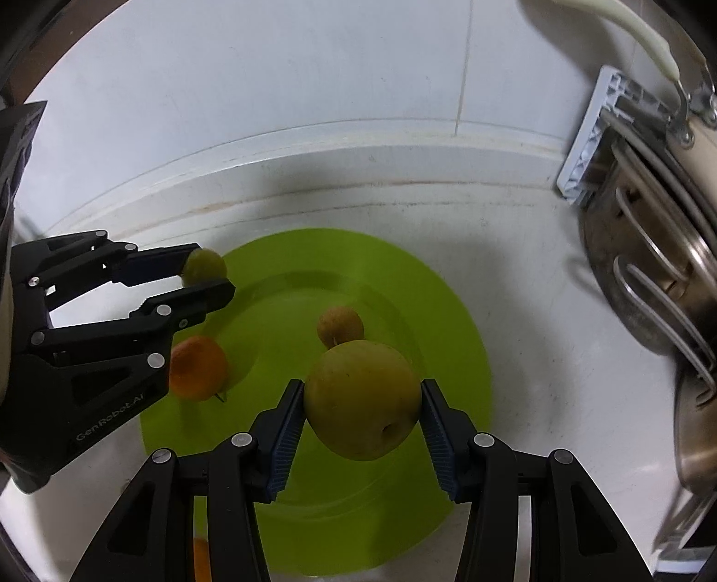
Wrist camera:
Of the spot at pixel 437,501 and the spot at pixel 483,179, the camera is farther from the spot at pixel 483,179.
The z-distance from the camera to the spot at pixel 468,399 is 13.3cm.
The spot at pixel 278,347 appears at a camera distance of 16.9cm.
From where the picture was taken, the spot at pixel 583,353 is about 15.7cm away.
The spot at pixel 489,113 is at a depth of 19.8cm.
